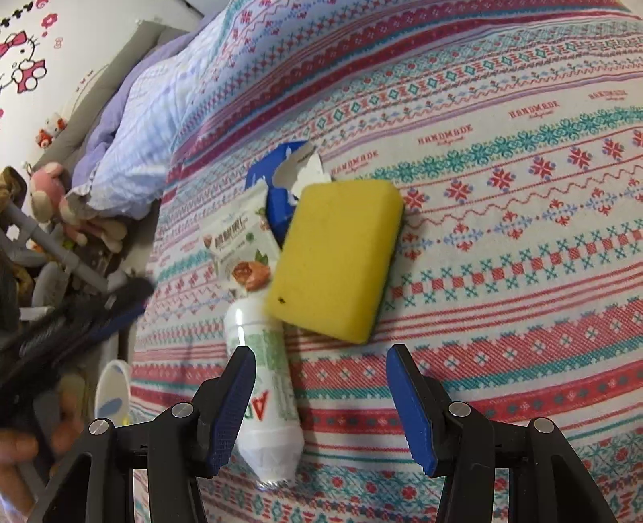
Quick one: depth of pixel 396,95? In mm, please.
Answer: The camera is 185 millimetres from pixel 396,95.
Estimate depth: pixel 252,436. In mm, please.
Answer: Around 126 millimetres.
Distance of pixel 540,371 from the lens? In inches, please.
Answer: I'd say 3.6 inches.
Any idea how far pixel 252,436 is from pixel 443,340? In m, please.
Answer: Roughly 0.115 metres in a straight line.
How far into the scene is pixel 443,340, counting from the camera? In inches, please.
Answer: 5.0 inches.
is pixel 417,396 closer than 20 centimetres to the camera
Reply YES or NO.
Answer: YES
